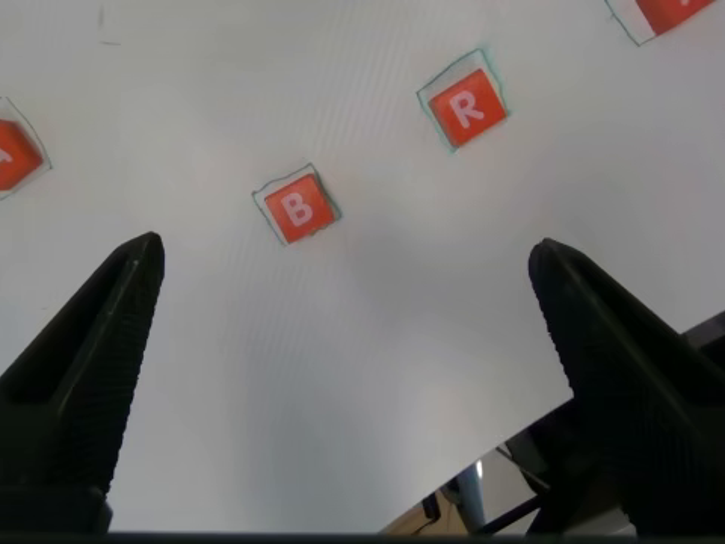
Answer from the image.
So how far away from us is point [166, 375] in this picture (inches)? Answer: Looks like 11.7 in.
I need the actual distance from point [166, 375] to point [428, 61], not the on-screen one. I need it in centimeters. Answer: Somewhere around 24.3 cm.
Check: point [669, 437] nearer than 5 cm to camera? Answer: no
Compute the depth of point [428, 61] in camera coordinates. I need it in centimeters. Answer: The camera is 27.4 cm from point [428, 61].
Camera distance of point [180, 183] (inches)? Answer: Approximately 10.9 in.
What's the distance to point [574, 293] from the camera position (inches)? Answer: 4.4 in from the camera.
